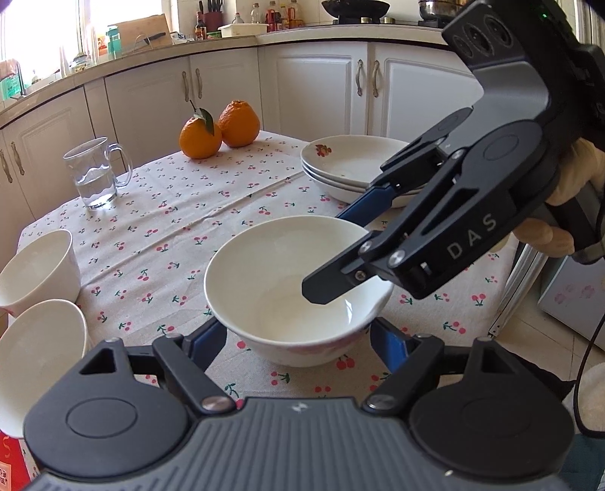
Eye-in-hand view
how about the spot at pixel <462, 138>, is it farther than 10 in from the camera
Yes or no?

no

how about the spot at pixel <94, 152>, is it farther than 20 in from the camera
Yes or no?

no

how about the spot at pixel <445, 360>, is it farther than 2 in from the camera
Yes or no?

yes

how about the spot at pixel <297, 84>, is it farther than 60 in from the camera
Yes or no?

no

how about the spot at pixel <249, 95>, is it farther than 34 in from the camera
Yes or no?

yes

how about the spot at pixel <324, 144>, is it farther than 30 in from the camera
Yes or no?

no

